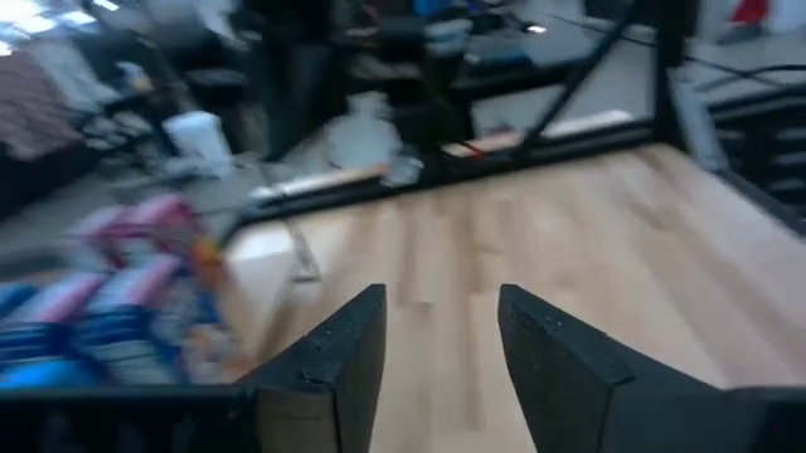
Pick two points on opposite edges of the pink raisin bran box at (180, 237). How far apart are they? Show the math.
True size ≈ 9.9 cm
Opposite edges: (126, 220), (217, 249)
Size in pixels = sqrt((217 - 126)^2 + (249 - 220)^2) = 96 px
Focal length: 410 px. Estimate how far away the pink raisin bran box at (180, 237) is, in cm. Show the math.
Distance = focal length * true size / size in pixels = 410 * 9.9 / 96 = 42.3 cm
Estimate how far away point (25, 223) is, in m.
4.355
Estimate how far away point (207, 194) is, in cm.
376.7
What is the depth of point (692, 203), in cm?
47.1
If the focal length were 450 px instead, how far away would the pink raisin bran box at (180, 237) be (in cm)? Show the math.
Distance = focal length * true size / size in pixels = 450 * 9.9 / 96 = 46.4 cm
